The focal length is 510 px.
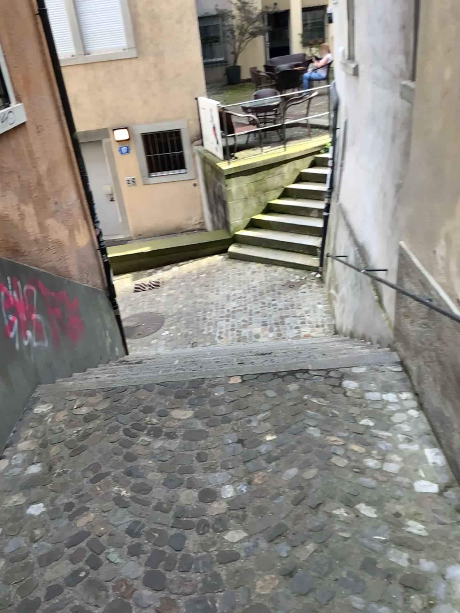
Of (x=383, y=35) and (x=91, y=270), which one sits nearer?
(x=383, y=35)

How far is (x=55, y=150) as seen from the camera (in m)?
4.49

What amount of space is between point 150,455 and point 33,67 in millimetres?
2984

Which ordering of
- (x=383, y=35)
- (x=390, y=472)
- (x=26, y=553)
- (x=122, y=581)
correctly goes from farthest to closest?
1. (x=383, y=35)
2. (x=390, y=472)
3. (x=26, y=553)
4. (x=122, y=581)

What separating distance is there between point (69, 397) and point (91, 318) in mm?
1360

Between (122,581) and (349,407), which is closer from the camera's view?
(122,581)

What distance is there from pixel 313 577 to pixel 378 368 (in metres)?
1.50

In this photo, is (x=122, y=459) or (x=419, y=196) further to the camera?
(x=122, y=459)

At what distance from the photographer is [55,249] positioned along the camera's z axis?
14.2 ft

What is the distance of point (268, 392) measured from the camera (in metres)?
3.15

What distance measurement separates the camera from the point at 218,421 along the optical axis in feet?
9.68

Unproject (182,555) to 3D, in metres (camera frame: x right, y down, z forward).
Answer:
(-0.20, 1.09, 2.16)

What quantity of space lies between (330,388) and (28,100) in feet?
9.87

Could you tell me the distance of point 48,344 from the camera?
3.73m

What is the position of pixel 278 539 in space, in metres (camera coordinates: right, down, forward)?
(0.21, 1.03, 2.19)

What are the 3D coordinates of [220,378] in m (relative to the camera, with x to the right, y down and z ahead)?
(-0.06, 0.52, 3.35)

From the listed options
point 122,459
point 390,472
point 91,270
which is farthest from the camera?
point 91,270

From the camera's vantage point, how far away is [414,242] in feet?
8.57

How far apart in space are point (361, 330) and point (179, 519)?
109 inches

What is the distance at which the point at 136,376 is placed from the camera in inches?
135

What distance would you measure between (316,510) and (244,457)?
1.60 feet

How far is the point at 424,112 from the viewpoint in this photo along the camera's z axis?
2.33m

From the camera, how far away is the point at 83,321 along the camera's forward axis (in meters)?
4.41
